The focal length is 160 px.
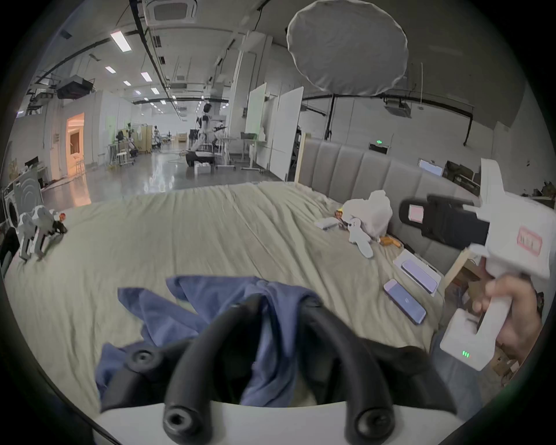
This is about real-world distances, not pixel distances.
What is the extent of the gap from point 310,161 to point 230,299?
998 mm

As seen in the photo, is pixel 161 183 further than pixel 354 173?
Yes

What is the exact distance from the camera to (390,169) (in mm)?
614

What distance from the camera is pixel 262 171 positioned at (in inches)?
142.18

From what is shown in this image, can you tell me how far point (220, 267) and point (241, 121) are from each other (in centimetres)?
579.1

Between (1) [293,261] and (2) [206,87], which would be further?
(2) [206,87]

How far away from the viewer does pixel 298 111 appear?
7.361 feet

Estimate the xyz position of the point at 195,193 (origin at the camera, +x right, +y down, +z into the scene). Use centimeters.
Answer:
(-43.1, -15.4, 77.8)

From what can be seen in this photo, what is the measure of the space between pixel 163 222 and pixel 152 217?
82 millimetres

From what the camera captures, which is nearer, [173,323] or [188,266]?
[173,323]

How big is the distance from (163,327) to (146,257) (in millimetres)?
224

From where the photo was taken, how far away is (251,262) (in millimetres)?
419

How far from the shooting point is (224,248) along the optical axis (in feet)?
1.472

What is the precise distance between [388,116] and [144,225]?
331.97 inches

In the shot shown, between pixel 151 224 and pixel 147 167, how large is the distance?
14.277ft

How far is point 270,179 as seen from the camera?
3241mm

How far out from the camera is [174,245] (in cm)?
41.7

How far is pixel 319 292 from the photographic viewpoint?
1.183 feet

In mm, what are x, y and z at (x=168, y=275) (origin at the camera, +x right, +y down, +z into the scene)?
(-261, 124, 321)

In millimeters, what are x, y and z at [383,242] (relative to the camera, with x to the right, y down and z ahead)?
(444, 85, 602)

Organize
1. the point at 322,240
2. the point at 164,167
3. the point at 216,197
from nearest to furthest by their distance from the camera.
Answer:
the point at 322,240, the point at 216,197, the point at 164,167

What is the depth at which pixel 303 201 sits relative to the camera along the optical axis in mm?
851

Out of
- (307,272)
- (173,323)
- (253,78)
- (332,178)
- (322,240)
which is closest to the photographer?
(173,323)
